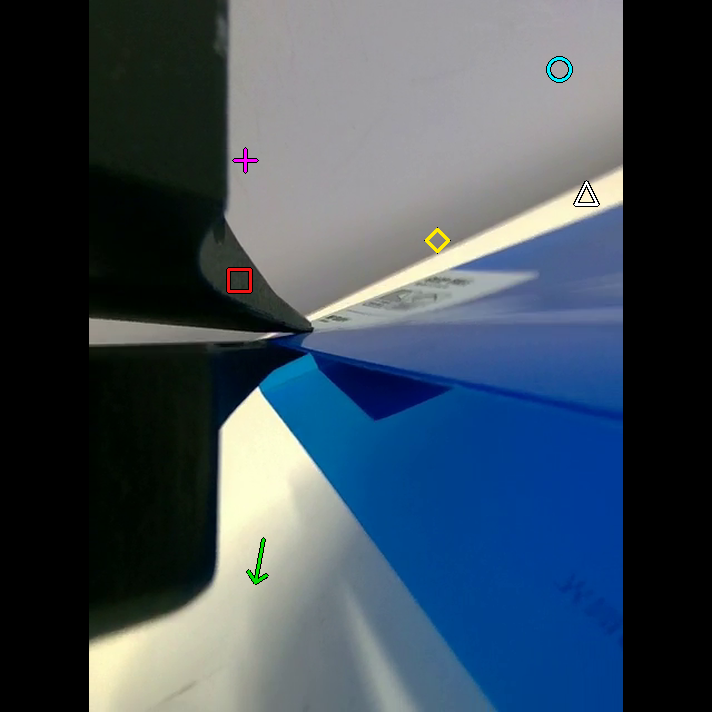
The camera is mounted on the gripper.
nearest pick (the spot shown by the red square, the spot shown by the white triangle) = The spot shown by the red square.
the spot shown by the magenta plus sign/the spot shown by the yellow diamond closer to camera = The spot shown by the magenta plus sign.
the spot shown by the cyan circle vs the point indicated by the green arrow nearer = The point indicated by the green arrow.
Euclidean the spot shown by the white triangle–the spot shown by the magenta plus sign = 0.246 meters.
